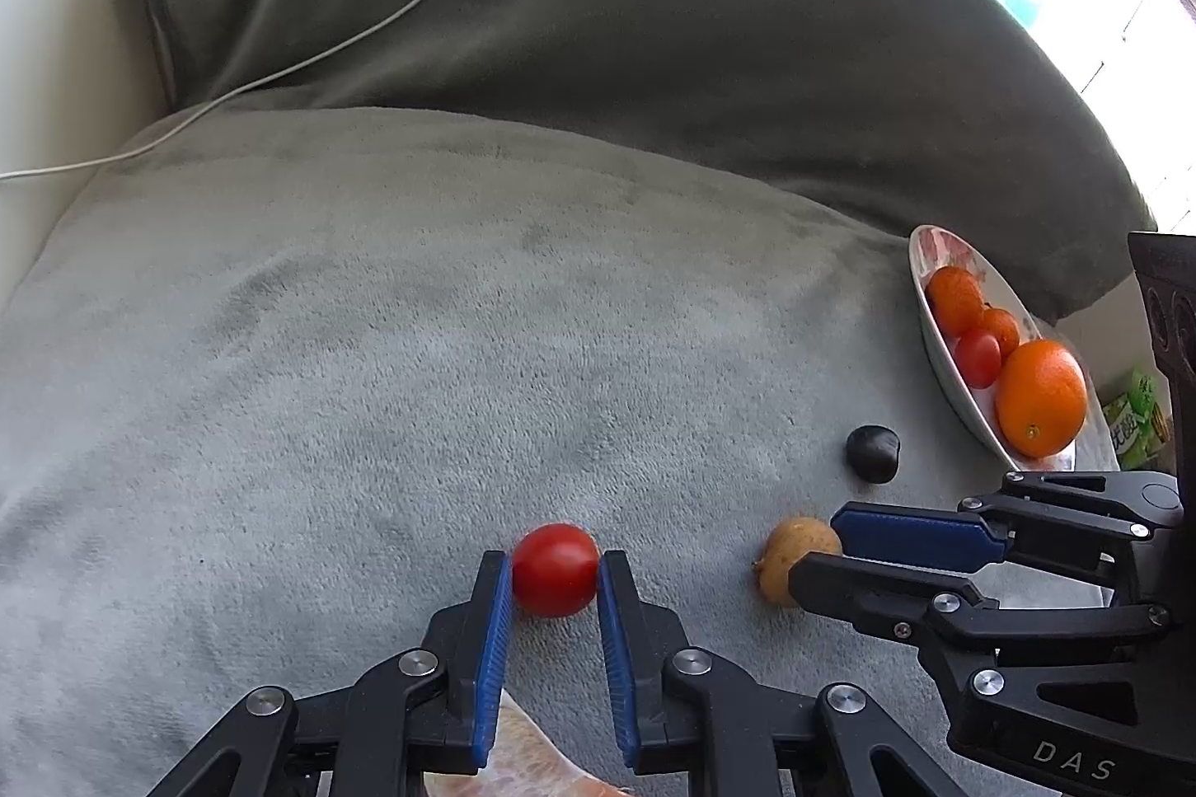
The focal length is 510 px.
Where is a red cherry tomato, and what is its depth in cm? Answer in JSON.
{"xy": [553, 566], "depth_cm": 12.1}
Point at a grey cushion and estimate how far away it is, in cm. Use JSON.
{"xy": [786, 38], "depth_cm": 18.4}
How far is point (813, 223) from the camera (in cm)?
23.6
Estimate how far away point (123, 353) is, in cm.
13.1
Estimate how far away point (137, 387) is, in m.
0.128
